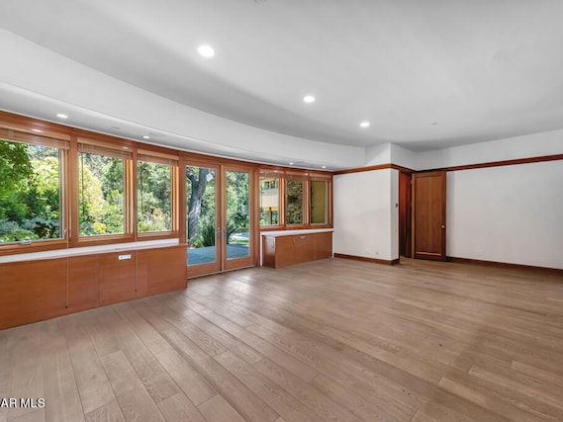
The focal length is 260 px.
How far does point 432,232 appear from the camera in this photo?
6.98 metres

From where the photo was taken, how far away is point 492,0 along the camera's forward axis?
6.50ft

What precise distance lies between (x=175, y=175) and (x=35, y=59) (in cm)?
247

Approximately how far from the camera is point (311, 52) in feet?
8.82

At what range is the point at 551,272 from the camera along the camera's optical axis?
5371 millimetres

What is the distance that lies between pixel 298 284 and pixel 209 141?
2.98 meters

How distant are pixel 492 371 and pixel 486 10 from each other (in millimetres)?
3016

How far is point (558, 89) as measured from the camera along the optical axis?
344 centimetres

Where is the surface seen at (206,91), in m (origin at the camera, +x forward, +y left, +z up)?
(3.55, 1.02, 1.62)

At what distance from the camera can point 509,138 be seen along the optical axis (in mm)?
5882

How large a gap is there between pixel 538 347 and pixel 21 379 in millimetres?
4725

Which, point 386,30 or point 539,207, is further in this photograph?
point 539,207

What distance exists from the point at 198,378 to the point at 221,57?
3064mm

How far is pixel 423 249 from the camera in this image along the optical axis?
7.17 metres

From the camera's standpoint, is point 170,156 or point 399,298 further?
point 170,156

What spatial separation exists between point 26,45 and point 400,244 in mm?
8027

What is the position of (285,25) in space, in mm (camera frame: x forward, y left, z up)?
(2287, -36, 1635)

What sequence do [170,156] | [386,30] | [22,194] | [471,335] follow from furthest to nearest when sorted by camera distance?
[170,156] > [22,194] > [471,335] > [386,30]

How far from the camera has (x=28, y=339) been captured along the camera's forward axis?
2.84 m

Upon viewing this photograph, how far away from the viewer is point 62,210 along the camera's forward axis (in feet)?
11.9

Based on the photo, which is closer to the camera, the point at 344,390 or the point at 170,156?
the point at 344,390

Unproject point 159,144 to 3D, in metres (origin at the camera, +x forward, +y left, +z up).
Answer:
(4.55, 2.10, 1.15)

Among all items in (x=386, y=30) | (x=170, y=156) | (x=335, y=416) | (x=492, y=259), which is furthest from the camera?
(x=492, y=259)
